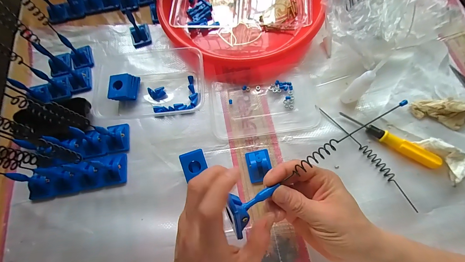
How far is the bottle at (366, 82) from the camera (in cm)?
30.6
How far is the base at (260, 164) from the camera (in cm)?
30.9
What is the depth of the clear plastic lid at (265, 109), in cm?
35.2
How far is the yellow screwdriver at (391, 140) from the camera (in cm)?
31.3
